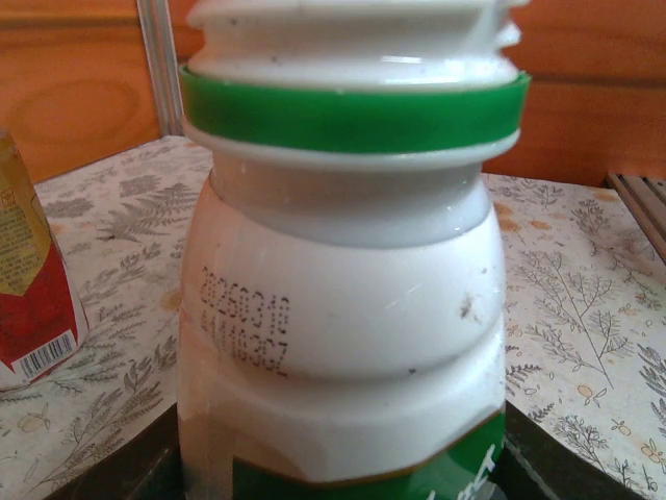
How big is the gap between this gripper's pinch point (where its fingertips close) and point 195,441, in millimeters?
42

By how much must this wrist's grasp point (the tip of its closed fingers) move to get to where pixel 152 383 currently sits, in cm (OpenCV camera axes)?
(-11.1, 4.8, 14.7)

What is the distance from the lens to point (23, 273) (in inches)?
8.61

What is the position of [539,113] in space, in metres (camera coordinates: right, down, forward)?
(0.285, -0.188, 0.558)

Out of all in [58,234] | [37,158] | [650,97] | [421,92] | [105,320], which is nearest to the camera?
[421,92]

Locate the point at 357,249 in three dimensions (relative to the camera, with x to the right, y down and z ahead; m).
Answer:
(0.003, 0.000, 0.049)

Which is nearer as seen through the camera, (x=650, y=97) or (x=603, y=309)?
(x=603, y=309)

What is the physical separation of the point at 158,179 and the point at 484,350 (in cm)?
54.9

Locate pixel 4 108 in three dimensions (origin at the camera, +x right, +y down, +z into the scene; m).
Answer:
(-0.417, -0.178, 0.510)

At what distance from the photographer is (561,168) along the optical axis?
1.923ft

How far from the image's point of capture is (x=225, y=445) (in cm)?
5.6

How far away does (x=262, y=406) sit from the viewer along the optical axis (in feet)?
0.171

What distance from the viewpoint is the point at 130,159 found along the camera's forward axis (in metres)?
0.604

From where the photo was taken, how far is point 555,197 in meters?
0.502

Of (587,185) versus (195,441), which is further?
(587,185)

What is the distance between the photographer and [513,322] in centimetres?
29.6

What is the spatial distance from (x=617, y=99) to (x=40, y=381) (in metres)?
0.677

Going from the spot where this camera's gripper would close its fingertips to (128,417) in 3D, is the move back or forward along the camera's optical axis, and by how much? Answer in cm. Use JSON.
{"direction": "forward", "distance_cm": 12.7}

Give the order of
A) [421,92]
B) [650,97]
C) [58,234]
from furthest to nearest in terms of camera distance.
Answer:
[650,97]
[58,234]
[421,92]

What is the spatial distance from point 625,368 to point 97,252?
429 millimetres

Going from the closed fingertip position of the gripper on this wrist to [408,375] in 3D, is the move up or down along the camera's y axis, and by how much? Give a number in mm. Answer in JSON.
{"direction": "up", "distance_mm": 17}

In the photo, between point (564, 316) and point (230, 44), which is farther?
point (564, 316)

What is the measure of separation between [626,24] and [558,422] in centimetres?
50.7

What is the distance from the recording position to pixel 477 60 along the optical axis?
4.7 cm

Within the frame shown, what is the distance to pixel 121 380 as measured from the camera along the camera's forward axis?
244 mm

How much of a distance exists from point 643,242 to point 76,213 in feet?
1.965

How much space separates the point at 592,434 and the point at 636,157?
0.492 metres
